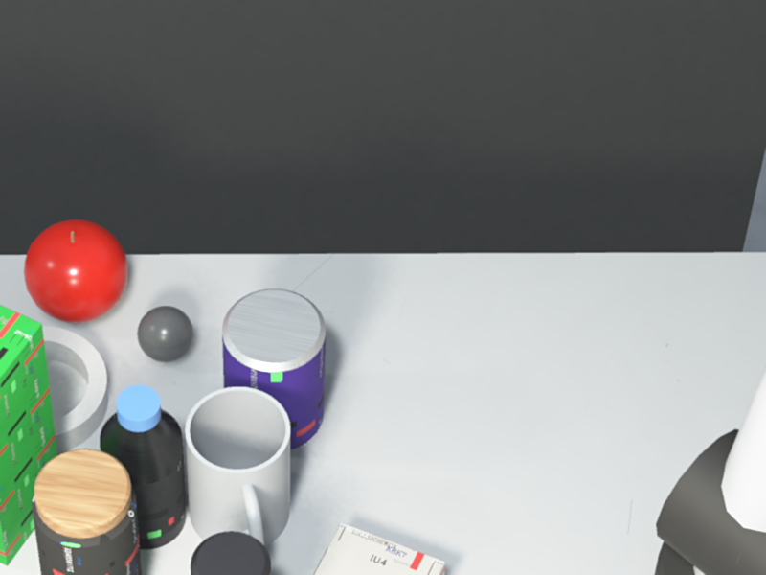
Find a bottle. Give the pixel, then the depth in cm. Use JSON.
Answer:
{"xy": [149, 463], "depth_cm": 179.2}

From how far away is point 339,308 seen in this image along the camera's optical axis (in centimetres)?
201.0

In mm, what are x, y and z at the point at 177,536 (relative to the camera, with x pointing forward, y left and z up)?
(1879, 148, -179)

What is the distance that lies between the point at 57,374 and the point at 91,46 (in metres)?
0.371

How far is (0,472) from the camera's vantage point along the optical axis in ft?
5.826

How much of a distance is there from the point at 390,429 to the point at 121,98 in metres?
0.485

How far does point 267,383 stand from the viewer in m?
1.852

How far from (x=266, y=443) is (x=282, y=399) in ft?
0.114

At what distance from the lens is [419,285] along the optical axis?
2027 millimetres

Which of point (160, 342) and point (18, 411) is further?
point (160, 342)

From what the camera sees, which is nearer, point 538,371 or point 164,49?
point 538,371

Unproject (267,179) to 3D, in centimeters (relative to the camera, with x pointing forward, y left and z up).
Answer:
(236.3, 10.4, 9.8)

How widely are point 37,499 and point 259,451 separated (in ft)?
0.721

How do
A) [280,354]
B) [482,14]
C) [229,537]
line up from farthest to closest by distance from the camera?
1. [482,14]
2. [280,354]
3. [229,537]

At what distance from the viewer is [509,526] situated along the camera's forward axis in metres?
1.893

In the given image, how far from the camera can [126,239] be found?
7.953ft

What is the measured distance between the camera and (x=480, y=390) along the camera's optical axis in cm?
196.7

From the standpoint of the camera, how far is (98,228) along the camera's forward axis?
6.453 ft

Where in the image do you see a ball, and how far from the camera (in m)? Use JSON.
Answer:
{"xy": [165, 333], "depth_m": 1.942}
